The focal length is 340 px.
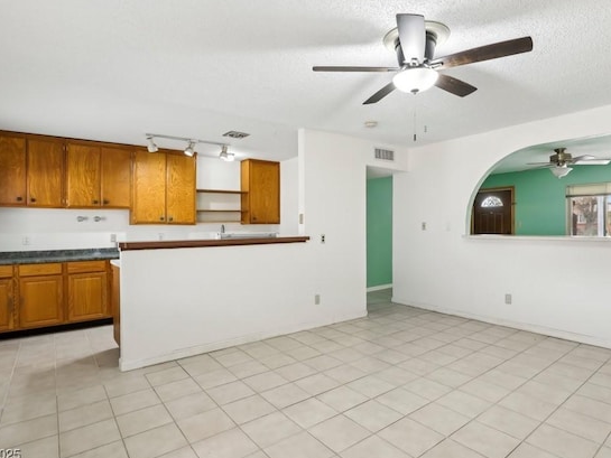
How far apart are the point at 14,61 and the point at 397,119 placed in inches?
128

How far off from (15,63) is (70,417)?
7.99 feet

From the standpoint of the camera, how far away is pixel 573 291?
11.9ft

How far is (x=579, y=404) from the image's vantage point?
90.7 inches

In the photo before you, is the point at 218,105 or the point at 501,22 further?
the point at 218,105

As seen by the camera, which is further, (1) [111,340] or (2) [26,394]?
(1) [111,340]

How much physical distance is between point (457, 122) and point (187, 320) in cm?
360

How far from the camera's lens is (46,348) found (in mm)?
3620

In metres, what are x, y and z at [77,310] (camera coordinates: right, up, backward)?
(-2.78, -1.00, -4.27)

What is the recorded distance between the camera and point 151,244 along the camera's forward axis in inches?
124

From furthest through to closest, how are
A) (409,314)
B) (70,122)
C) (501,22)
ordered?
(409,314)
(70,122)
(501,22)

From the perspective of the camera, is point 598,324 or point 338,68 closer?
point 338,68

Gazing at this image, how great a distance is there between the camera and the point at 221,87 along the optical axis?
288 centimetres

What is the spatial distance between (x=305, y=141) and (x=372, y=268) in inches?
127

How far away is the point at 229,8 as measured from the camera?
1.81 metres

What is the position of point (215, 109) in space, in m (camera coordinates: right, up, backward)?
(-0.89, 1.19, -3.42)

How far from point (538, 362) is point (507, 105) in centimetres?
243

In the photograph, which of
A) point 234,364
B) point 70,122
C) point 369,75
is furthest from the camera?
point 70,122

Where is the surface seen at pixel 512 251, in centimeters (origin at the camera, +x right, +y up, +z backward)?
(254, -27, -410)

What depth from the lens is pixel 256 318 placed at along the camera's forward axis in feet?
12.4

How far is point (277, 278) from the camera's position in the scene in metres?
3.96

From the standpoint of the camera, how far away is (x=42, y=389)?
2.70 metres

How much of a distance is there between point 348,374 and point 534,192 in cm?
603
